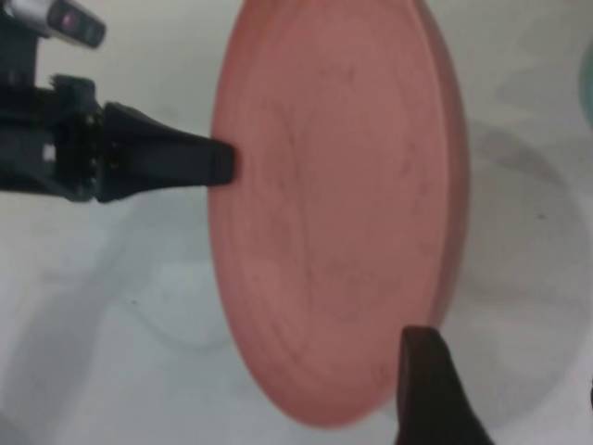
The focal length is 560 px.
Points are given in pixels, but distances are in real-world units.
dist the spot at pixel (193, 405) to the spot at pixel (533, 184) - 0.292 m
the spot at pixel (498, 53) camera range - 0.397 m
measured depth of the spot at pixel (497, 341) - 0.330 m
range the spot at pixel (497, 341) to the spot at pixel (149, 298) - 0.304 m
